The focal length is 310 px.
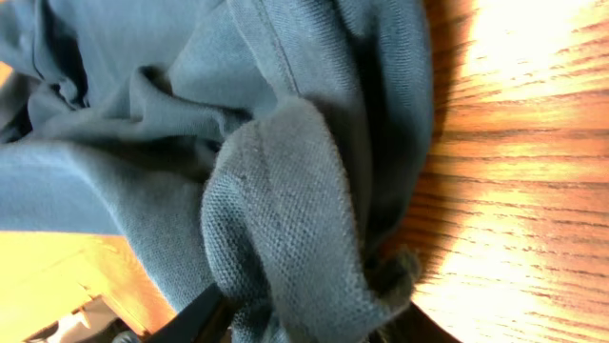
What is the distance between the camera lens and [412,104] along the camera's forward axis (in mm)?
103

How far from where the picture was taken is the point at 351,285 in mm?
67

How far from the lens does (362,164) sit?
0.103 meters

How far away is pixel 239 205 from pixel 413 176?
0.069 meters

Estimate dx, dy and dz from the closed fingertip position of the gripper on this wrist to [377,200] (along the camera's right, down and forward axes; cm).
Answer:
(2.9, -2.3, 2.3)

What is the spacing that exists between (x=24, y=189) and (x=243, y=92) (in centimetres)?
20.3

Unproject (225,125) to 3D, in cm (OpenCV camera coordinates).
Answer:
(-3.8, -2.3, 15.7)

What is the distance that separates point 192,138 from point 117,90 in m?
0.133

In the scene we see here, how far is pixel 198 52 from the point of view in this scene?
0.143 meters

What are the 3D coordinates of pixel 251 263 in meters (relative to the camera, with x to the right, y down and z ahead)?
(-0.012, 0.023, 0.075)

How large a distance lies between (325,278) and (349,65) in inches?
2.61

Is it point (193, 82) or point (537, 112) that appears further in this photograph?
point (193, 82)

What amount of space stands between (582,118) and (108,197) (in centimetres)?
19.9

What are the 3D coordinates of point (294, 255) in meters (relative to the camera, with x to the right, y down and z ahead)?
(-0.002, 0.020, 0.071)

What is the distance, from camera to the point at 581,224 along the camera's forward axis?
10.0 cm

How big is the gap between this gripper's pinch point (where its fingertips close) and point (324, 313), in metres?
0.028

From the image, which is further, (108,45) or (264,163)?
(108,45)

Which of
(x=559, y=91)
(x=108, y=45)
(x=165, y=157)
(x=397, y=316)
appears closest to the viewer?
(x=397, y=316)

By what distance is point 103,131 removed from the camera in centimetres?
24.0

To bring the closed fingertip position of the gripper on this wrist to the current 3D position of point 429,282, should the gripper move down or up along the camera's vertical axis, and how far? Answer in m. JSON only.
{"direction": "down", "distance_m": 0.019}

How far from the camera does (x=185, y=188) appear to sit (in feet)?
0.522

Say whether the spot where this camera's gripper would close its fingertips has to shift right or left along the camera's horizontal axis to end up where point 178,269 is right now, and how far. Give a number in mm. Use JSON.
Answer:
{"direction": "left", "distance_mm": 53}

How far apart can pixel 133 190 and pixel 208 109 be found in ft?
0.188

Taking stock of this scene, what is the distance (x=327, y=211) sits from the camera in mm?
73

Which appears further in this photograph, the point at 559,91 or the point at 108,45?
the point at 108,45

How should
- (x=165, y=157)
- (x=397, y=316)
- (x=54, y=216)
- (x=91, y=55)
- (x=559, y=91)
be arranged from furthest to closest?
1. (x=91, y=55)
2. (x=54, y=216)
3. (x=165, y=157)
4. (x=559, y=91)
5. (x=397, y=316)

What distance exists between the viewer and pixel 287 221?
7.3 centimetres
